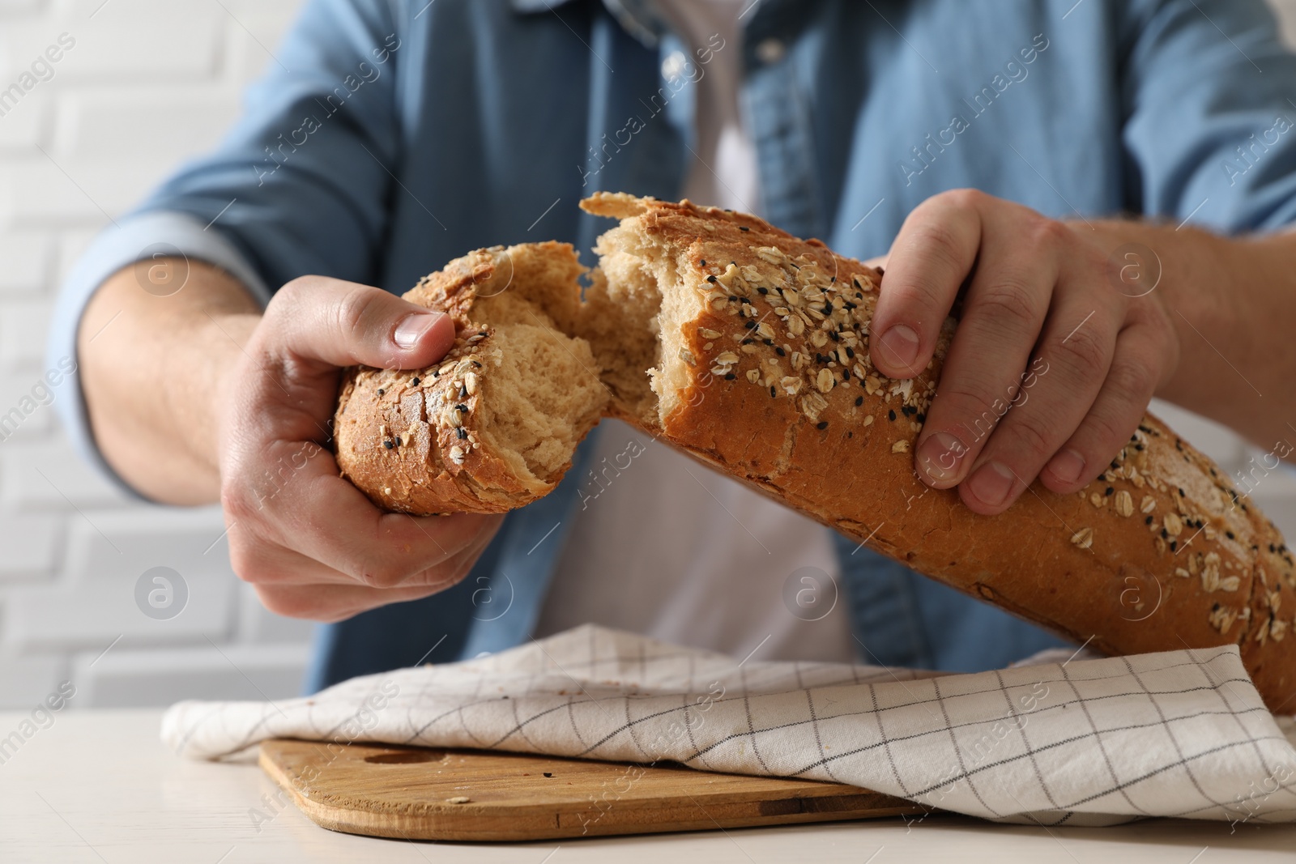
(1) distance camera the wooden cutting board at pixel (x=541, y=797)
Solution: roughly 13.7 inches
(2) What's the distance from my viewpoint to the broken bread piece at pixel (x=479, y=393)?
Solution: roughly 14.2 inches
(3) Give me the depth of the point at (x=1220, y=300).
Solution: roughly 18.7 inches
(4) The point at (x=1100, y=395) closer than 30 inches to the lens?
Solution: yes
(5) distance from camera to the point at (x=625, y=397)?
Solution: roughly 16.1 inches
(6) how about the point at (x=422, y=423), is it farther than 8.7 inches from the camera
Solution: yes
